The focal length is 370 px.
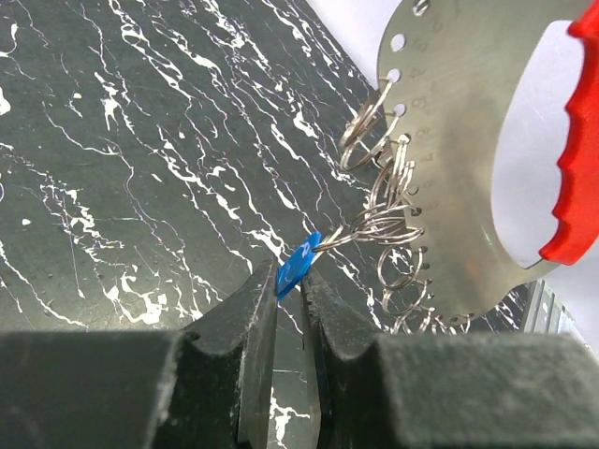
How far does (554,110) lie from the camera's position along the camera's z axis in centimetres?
53.9

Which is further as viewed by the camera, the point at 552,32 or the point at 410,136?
the point at 552,32

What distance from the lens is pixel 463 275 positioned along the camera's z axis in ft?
0.515

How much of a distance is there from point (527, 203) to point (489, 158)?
1.929 ft

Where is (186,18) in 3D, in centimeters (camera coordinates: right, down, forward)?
(-12.8, -25.3, 44.0)

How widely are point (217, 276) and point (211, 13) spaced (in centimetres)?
36.3

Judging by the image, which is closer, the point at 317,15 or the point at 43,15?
the point at 43,15

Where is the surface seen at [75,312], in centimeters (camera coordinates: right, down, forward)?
(-14.1, 5.6, 23.5)

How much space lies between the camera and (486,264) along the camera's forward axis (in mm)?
154

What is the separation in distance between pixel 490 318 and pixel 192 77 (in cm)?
49.8

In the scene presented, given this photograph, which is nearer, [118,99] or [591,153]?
[591,153]

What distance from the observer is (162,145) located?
33.4 centimetres

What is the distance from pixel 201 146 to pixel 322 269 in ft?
0.563

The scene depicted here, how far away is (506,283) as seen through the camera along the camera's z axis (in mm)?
166

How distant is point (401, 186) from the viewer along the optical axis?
0.410 feet

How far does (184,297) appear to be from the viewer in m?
0.281

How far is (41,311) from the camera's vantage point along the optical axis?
0.226 m
